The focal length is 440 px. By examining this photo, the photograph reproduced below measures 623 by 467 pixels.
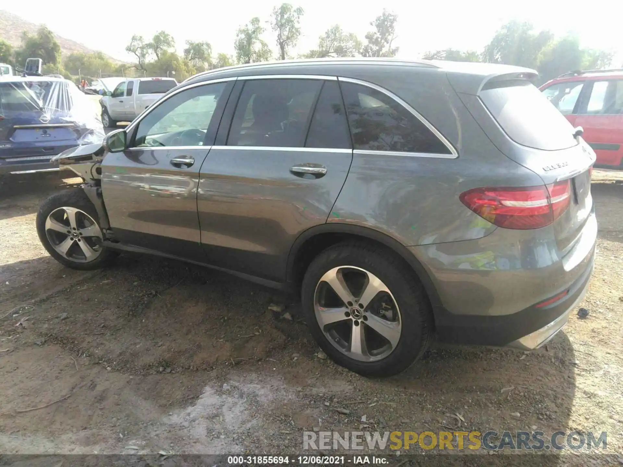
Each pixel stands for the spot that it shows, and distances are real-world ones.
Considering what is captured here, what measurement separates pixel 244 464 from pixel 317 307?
973 mm

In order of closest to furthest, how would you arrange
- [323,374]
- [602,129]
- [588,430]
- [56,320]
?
1. [588,430]
2. [323,374]
3. [56,320]
4. [602,129]

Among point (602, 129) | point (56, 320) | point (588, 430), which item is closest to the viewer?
point (588, 430)

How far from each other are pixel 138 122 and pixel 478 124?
271 cm

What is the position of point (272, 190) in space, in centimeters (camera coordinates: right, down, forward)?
(-24, -27, 271)

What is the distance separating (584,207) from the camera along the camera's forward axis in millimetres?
2523

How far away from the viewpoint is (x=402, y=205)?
88.7 inches

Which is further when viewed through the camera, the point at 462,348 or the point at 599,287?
the point at 599,287

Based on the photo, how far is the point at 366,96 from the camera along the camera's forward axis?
250 cm

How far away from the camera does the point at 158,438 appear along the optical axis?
227 cm

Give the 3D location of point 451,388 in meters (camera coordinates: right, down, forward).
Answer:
(0.83, 0.92, 2.59)

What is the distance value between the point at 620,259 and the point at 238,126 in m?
3.91

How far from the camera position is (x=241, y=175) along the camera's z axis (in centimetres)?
287

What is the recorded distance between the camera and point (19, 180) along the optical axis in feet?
26.9

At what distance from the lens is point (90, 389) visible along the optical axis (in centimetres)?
265

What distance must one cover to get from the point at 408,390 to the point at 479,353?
2.14 ft

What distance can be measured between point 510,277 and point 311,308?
3.92 feet

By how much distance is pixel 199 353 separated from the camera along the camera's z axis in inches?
117

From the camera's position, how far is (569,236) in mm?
2266

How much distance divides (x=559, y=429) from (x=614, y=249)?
122 inches

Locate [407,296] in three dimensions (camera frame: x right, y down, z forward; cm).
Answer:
(51, 34, 232)

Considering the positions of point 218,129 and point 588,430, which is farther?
point 218,129
